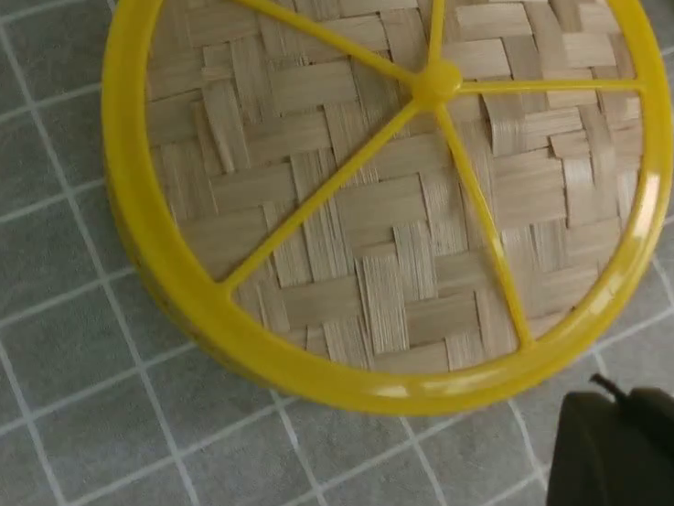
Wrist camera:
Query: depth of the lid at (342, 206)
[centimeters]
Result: 28.7 centimeters
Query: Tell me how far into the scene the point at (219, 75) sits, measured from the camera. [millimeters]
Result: 285 millimeters
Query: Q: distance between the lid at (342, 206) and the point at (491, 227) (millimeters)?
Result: 55 millimeters
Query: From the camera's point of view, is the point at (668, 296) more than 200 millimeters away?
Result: yes
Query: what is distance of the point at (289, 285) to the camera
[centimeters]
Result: 28.2 centimeters
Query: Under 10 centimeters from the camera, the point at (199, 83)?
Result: no
